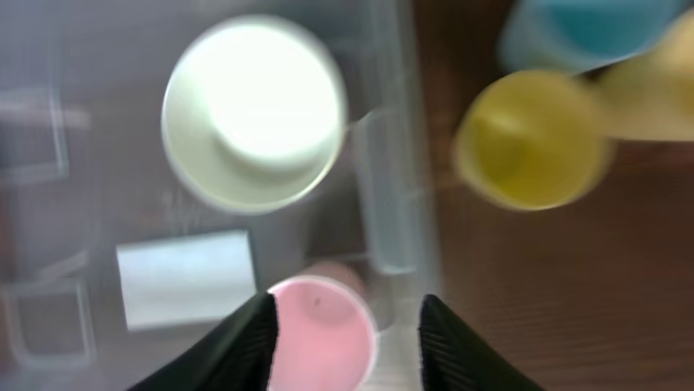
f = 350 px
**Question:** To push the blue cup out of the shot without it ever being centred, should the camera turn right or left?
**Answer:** Left

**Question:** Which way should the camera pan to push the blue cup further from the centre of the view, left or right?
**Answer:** Left

